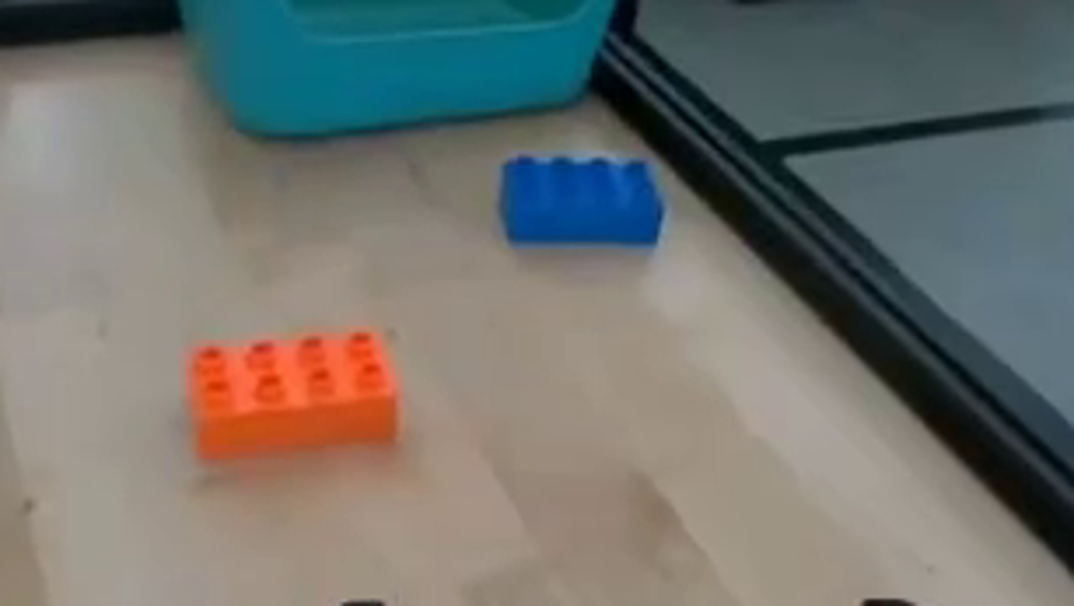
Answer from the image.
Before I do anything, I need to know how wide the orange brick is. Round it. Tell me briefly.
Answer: Maybe 4 cm.
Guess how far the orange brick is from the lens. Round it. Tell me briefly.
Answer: Roughly 35 cm.
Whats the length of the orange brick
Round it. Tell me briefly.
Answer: Maybe 6 cm.
